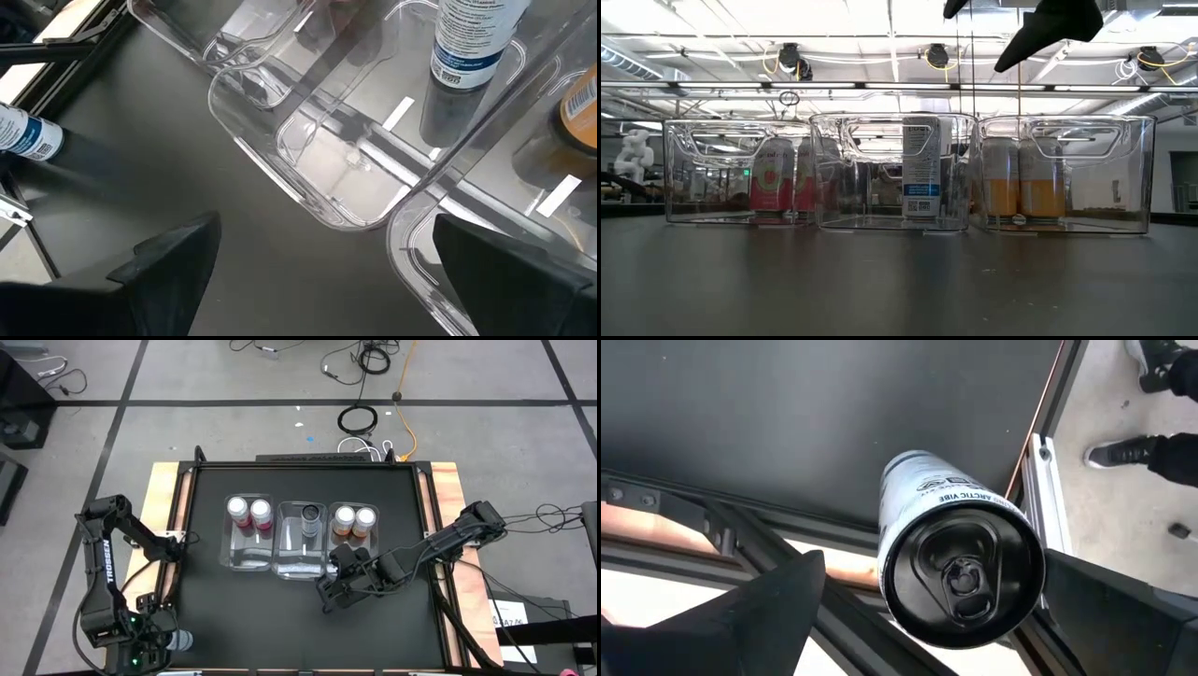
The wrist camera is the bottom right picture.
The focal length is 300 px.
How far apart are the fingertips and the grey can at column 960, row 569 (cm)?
1.3 cm.
